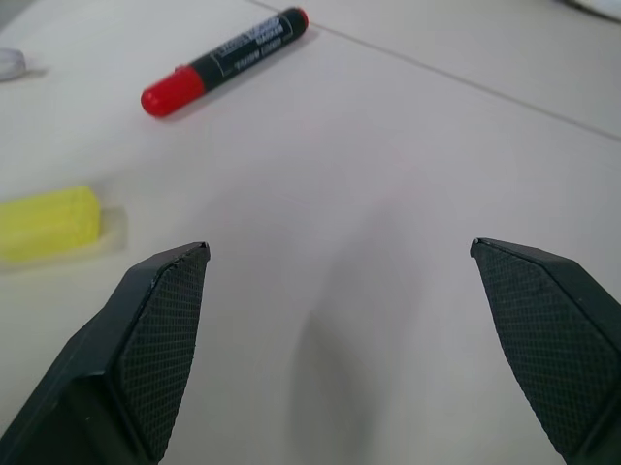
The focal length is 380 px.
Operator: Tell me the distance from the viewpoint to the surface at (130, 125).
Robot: I'd say 20.5 centimetres.
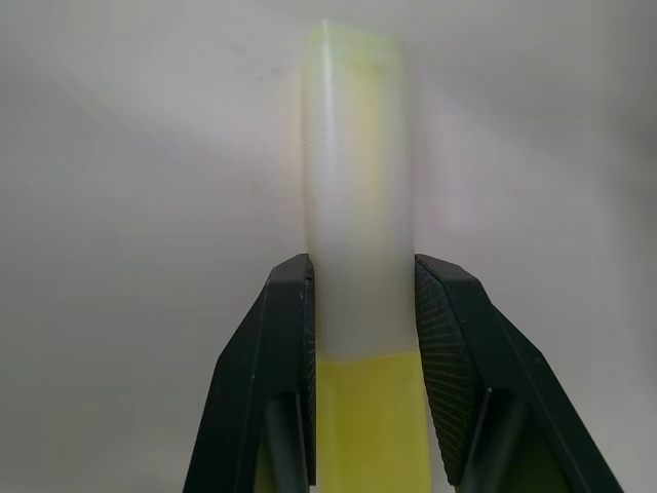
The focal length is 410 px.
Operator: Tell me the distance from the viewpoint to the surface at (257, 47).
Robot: I'd say 10.1 centimetres.
